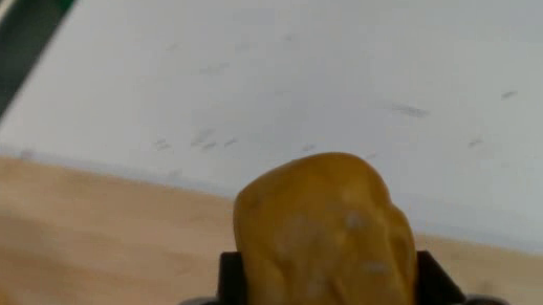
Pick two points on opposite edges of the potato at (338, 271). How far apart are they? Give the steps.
Physical span ≈ 4.4 cm
Endpoints: (246, 284), (416, 261)
Span in the image = √((416 − 246)² + (284 − 261)²) = 172 px
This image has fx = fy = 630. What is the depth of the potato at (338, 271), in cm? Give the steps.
Distance from the camera = focal length × physical span / span in the image = 630 × 4.4 / 172 = 16.1 cm
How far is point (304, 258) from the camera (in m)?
0.158
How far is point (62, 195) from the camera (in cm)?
46.0
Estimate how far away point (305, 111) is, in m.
0.469
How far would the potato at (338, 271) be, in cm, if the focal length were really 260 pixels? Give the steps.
Distance from the camera = focal length × physical span / span in the image = 260 × 4.4 / 172 = 6.7 cm
